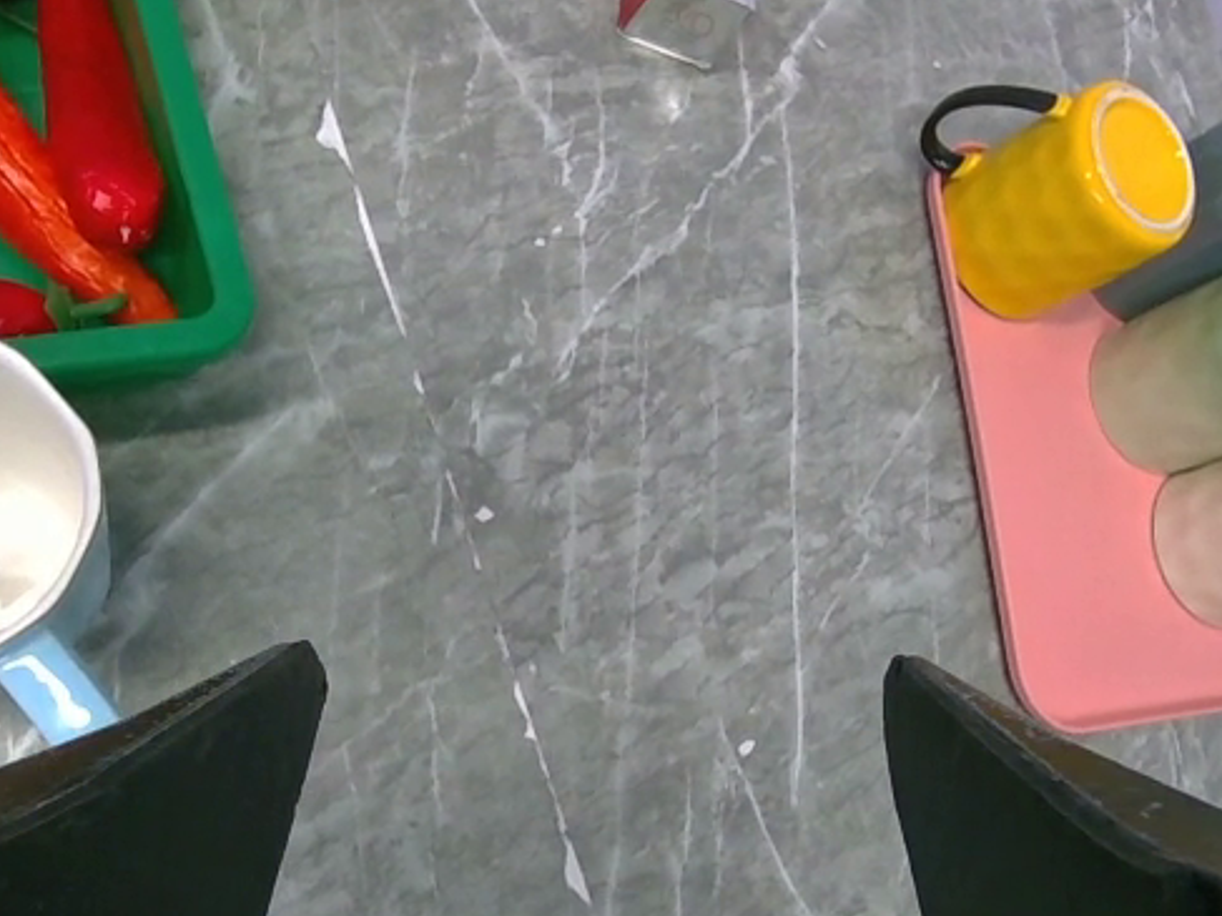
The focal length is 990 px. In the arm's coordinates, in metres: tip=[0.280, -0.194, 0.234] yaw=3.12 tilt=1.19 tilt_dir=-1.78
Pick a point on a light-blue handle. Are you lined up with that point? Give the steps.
Light-blue handle: at (53, 688)
Spot straight below the gripper: (361, 754)
Offset right in the image ≈ -0.085 m
Offset up in the image ≈ 0.005 m
Image right, in the arm's axes = (cos(yaw), sin(yaw)) = (cos(3.12), sin(3.12)) = (-1.000, 0.022)
Image up, in the arm's axes = (-sin(yaw), cos(yaw)) = (-0.022, -1.000)
Move = offset right × image right + offset up × image up = -0.085 × (-1.000, 0.022) + 0.005 × (-0.022, -1.000) = (0.085, -0.007) m
Goal = tip + move = (0.280, -0.194) + (0.085, -0.007) = (0.365, -0.201) m
Distance to move = √(0.085² + (-0.007)²) = 0.085 m
Lined up (within 0.02 m)? 0.085 ≥ 0.02, so no
